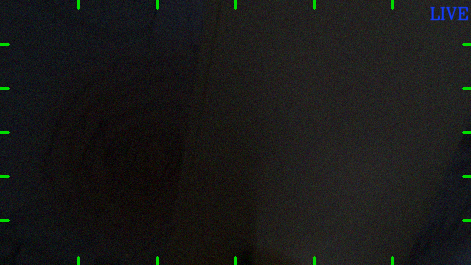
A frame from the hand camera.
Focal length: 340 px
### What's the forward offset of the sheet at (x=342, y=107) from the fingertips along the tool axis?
about 10 millimeters

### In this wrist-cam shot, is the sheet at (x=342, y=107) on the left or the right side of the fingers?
right

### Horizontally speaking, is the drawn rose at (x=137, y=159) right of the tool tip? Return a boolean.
false

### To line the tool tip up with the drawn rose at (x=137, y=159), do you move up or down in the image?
up

